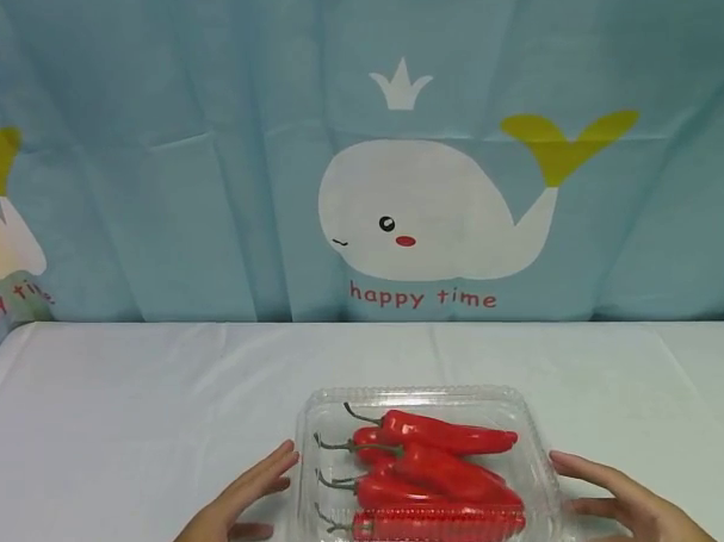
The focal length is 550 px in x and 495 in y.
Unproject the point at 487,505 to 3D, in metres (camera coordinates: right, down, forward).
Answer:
(0.107, 0.223, 0.483)

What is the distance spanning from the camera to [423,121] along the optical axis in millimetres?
536

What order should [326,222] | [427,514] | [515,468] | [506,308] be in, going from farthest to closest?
[506,308], [326,222], [515,468], [427,514]

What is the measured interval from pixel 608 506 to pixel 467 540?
12.7cm

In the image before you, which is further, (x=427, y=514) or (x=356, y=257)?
(x=356, y=257)

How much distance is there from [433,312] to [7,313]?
0.58m

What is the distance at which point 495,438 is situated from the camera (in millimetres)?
542

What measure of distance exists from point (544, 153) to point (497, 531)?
382mm

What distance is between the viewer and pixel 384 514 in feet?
1.49

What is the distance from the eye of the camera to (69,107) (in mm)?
507

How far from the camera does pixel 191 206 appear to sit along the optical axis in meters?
0.61

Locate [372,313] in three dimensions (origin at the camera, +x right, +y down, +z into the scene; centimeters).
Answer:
(1.3, 6.2, 73.9)

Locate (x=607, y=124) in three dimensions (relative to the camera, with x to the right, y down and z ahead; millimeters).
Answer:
(223, -148, 534)

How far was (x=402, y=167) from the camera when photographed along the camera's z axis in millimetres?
574

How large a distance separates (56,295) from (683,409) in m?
0.77

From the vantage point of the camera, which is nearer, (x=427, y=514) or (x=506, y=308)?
(x=427, y=514)

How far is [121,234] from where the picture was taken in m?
0.63

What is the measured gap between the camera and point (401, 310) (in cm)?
72.5

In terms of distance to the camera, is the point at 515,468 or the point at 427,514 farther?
the point at 515,468

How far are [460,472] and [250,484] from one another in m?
0.18

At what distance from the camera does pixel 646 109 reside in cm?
52.6

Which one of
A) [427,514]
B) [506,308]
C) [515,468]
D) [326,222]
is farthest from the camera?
[506,308]

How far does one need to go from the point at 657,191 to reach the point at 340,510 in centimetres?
47.9
